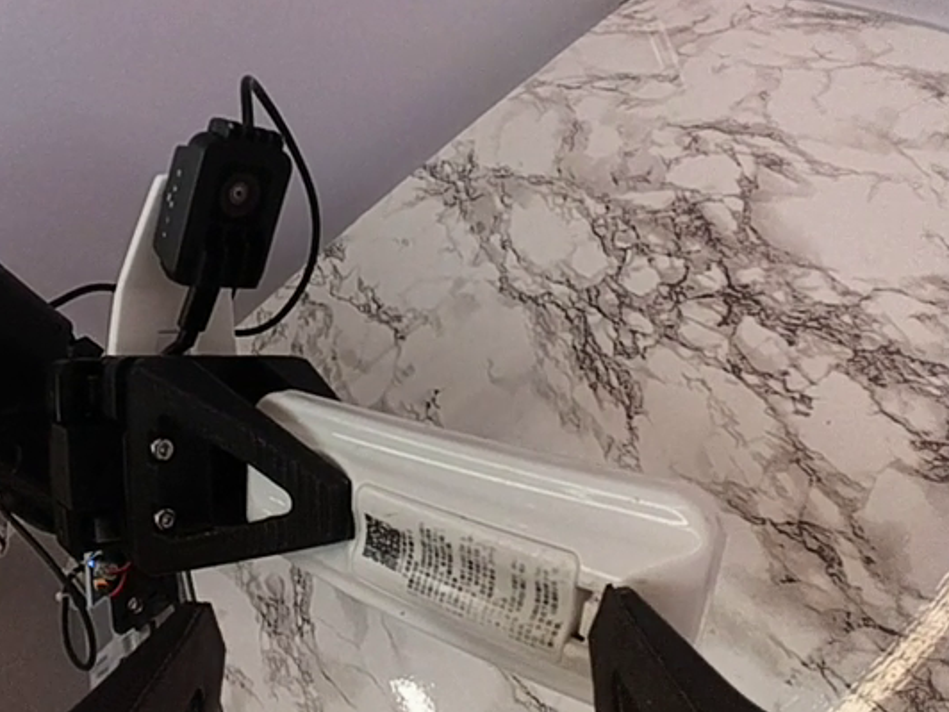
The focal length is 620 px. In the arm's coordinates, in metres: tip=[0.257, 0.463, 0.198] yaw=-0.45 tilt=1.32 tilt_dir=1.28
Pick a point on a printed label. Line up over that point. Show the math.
Printed label: at (498, 582)
Where the gripper would land: (485, 663)
Error right in the picture ≈ 0.008 m
Error up in the picture ≈ 0.013 m
Picture right, in the arm's axes = (cos(yaw), sin(yaw)) = (cos(-0.45), sin(-0.45)) = (0.900, -0.435)
Picture up, in the arm's axes = (-sin(yaw), cos(yaw)) = (0.435, 0.900)
Move = error right × picture right + error up × picture up = 0.008 × (0.900, -0.435) + 0.013 × (0.435, 0.900) = (0.013, 0.008) m
New position = tip + move = (0.257, 0.463) + (0.013, 0.008) = (0.270, 0.471) m
Distance to move = √(0.013² + 0.008²) = 0.015 m
Lined up already (within 0.02 m)? 0.015 < 0.02, so yes
